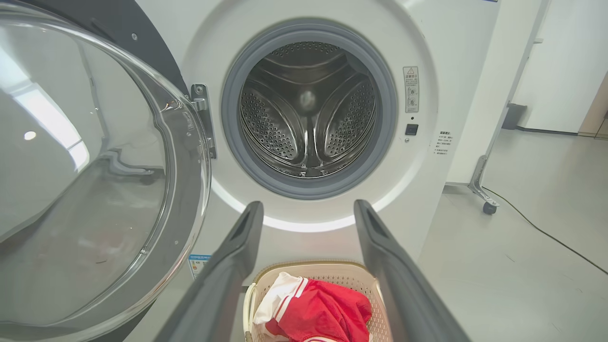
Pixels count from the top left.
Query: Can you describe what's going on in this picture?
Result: A front-loading washing machine stands open with an empty metal drum, and a gripper's two dark fingers reach toward it. Below is a pale basket holding red and white fabric. The floor around it is light grey, with a dark cable running across it on the right.
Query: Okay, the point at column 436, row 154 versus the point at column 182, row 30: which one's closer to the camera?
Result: The point at column 182, row 30.
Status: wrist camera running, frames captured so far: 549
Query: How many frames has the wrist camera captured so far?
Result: 549 frames
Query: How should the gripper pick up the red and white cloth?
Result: Pinch a loose fold of the fabric and lift it slowly so it doesn't snag on the basket.
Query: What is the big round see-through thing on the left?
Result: The washing machine's door
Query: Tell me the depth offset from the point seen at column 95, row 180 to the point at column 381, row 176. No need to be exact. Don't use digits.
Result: Twenty-one centimetres.
